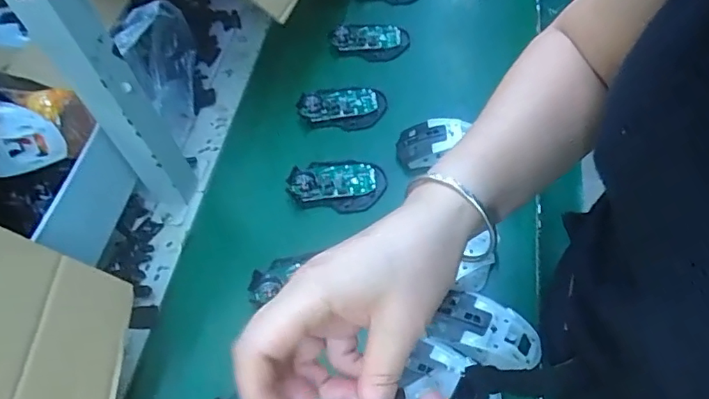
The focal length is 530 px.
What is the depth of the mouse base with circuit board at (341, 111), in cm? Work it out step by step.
Edge pixels: (297, 108), (386, 108)
Physical size ≈ 11.9 cm
Size in the image = 386 - 297 = 89 px
Distance = focal length × physical size / size in the image = 530 × 11.9 / 89 = 70.9 cm
